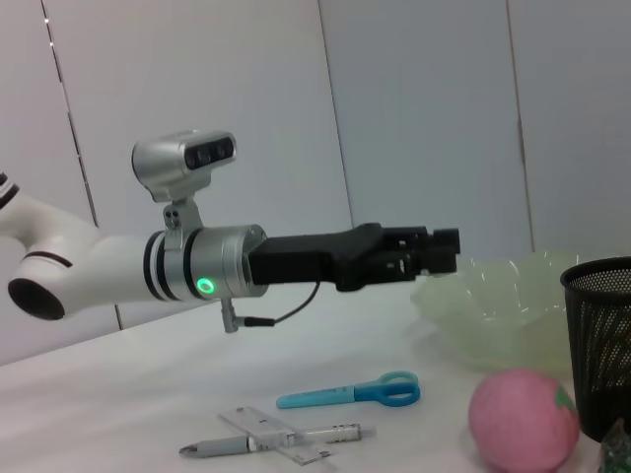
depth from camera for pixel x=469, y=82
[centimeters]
roughly 70.5 centimeters
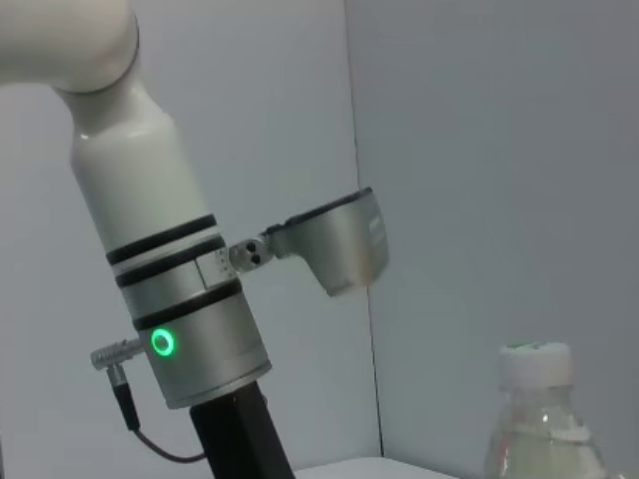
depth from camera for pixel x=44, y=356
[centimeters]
roughly 84.3 centimeters
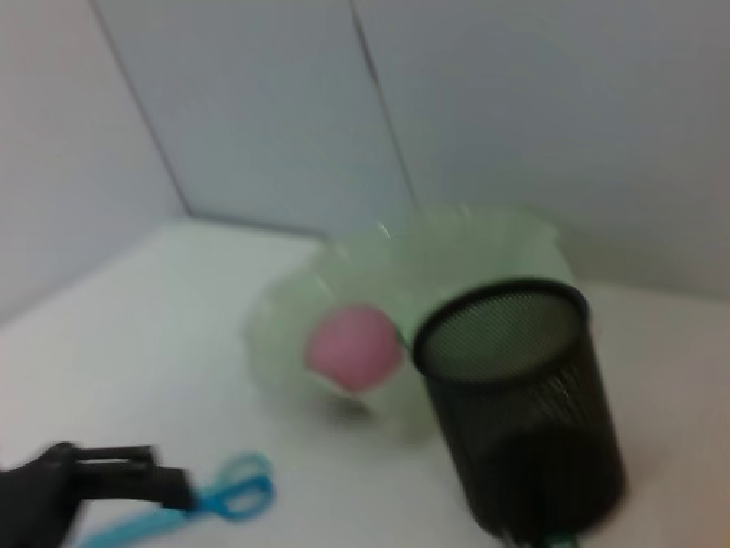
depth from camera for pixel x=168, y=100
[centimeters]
roughly 87.1 centimeters
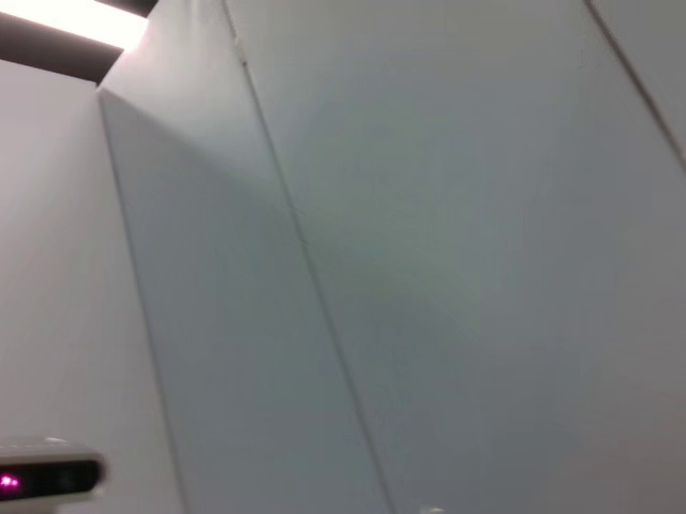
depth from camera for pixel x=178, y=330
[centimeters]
roughly 95.3 centimeters
